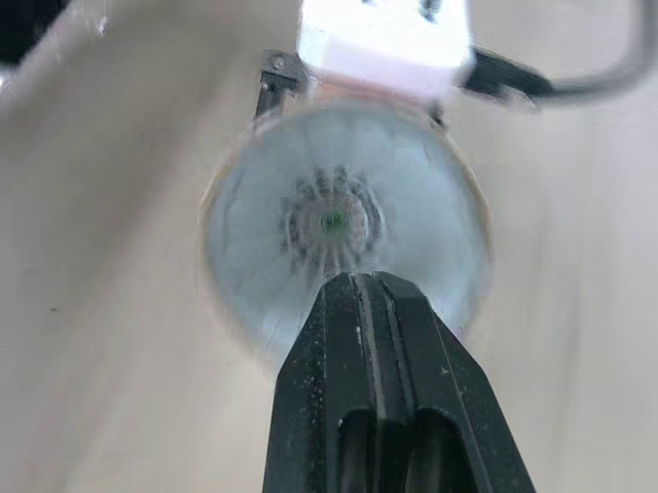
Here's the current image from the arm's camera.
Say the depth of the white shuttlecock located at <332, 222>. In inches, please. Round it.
5 in.
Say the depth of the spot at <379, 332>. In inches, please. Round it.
3 in.
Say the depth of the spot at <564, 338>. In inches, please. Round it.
11 in.
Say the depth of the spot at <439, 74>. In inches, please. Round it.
4 in.
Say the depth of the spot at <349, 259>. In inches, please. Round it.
5 in.
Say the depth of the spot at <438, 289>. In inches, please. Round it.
4 in.
